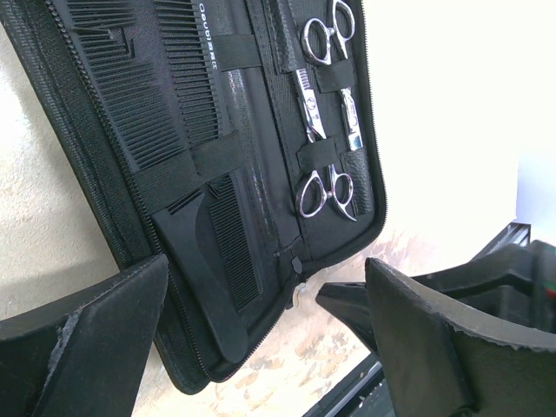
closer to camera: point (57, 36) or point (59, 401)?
point (59, 401)
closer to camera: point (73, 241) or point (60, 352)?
point (60, 352)
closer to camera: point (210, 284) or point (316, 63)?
point (210, 284)
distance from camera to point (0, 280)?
13.8cm
